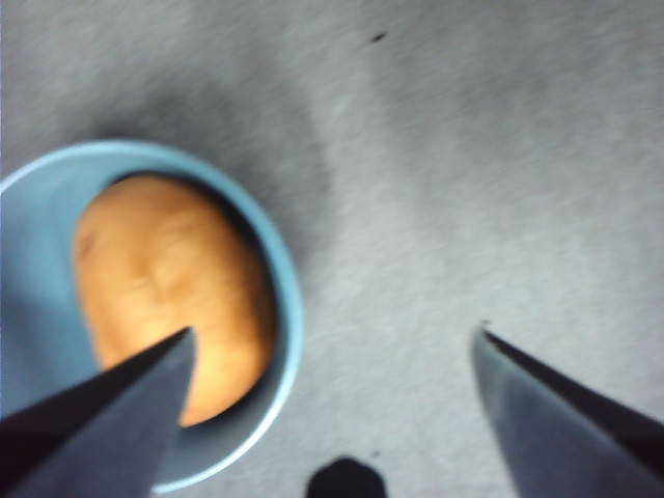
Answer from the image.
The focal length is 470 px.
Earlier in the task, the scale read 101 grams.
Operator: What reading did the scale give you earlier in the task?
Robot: The scale read 101 grams.
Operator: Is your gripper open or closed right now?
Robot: Open
Operator: Which sits in front relative to the camera, pixel [485, 339] or pixel [7, 364]? Reply in plain English.
Robot: Pixel [485, 339] is nearer.
Operator: Has the potato located at [171, 291] got more than 8 cm of space between it and the camera? Answer yes or no.
Robot: Yes
Operator: What depth does the camera see pixel [325, 393] at? Reply in plain English.
Robot: Depth: 22.2 cm.
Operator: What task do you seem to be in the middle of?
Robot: Picking or placing an item
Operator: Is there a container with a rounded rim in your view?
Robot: Yes
